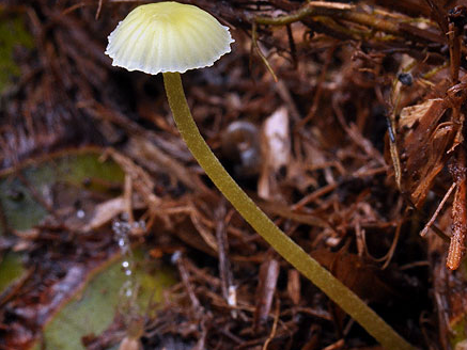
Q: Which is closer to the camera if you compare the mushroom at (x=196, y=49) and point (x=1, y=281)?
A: The mushroom at (x=196, y=49).
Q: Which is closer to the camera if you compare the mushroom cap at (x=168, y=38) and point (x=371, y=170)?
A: The mushroom cap at (x=168, y=38).
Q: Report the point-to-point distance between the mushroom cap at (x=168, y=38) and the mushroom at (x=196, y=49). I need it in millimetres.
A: 3 mm.
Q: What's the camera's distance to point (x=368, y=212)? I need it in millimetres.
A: 121 mm.
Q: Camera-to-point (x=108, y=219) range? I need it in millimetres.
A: 130 mm.
